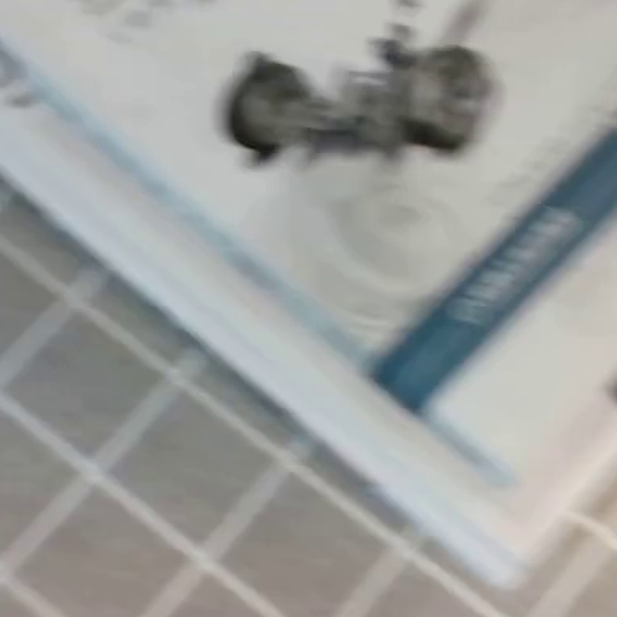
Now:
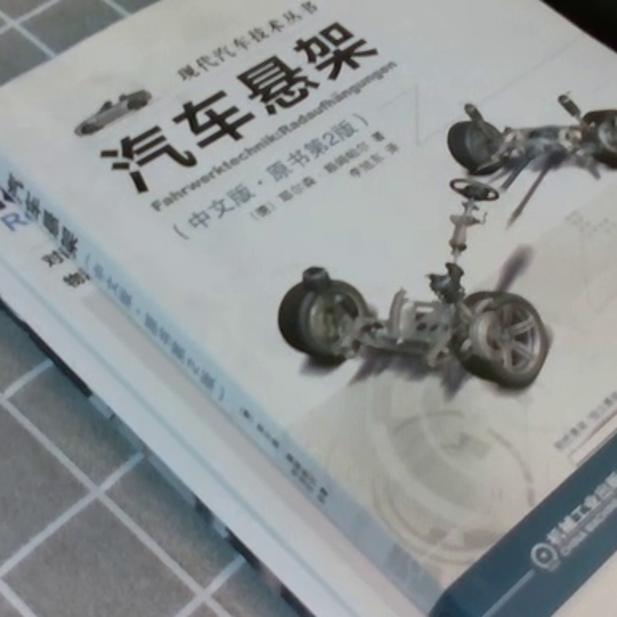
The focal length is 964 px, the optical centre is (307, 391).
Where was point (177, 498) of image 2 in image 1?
[138, 292]
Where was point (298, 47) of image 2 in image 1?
out of view
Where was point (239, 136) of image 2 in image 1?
out of view
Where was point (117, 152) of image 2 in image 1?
out of view
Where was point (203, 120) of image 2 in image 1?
out of view
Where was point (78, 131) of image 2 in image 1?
out of view
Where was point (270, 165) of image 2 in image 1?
out of view
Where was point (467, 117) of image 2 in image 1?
out of view
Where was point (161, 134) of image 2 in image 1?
out of view
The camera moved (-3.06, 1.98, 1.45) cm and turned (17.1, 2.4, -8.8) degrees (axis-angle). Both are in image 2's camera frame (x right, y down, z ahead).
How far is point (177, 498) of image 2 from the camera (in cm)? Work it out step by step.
In image 1: (138, 292)
Lens distortion: small
Corrected for the turn = (138, 292) rotated by (-17.1, -2.4, 8.8) degrees = (89, 553)
Shift in x = 89 − 177 = -88 px
Pixels from centre = 89 − 307 = -218 px
Depth = (focal length × move right − pixels from centre × move ahead) ÷ shift = (964 × (-3.06) − (-218) × 1.45) ÷ (-88) = (-2949.84 − (-316.1)) ÷ (-88) = -2633.74 ÷ (-88) = 29.9 cm
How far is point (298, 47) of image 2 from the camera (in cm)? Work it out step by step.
In image 1: out of view, so can't triangulate
Estimated depth ≈ 33.3 cm
